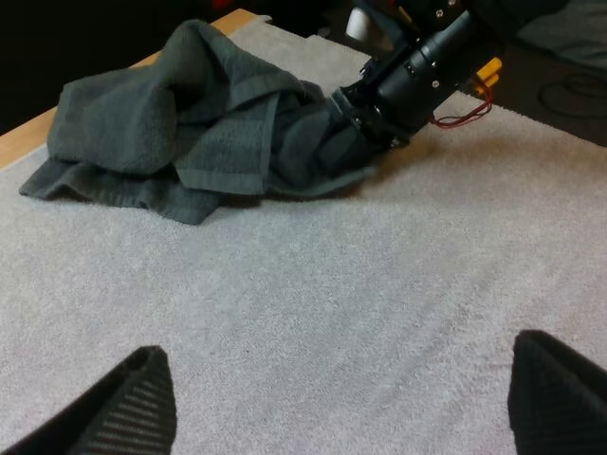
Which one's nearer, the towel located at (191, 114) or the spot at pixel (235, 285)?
The spot at pixel (235, 285).
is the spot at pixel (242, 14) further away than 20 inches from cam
Yes.
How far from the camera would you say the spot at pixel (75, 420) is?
7.4 centimeters.
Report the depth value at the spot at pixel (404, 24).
47.5 centimeters.
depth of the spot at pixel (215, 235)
52.2 centimeters.
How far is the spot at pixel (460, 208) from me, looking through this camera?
54.2 centimeters.
